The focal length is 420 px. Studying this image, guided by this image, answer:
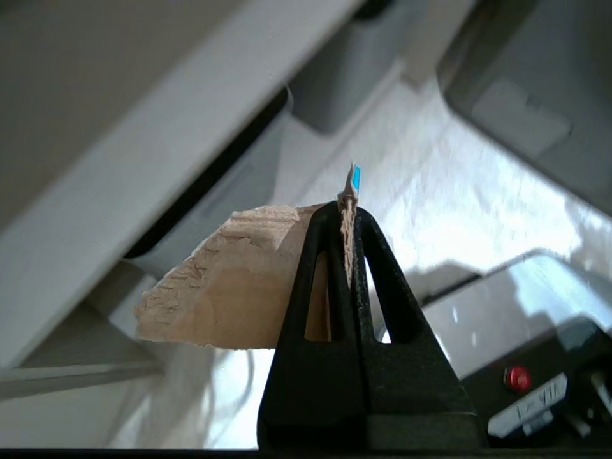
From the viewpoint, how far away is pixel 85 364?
1.181ft

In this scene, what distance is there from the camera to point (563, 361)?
1.560ft

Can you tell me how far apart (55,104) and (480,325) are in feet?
1.583

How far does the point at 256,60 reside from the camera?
0.361m

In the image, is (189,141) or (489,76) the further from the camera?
(489,76)

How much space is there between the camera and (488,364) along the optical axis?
18.68 inches

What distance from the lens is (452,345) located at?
48.1cm

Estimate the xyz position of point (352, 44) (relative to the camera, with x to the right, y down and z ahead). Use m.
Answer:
(0.060, -0.237, 0.535)

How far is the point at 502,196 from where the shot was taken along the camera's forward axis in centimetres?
83.6

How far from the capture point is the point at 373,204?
0.813 meters

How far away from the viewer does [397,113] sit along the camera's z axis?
88.0 cm

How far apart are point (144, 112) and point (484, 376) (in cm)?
44.2

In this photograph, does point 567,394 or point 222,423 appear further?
point 222,423

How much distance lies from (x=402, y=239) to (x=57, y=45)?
615 mm

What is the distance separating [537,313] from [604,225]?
47.2 cm

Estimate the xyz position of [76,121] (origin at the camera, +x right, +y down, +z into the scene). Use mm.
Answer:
(-182, -86, 330)
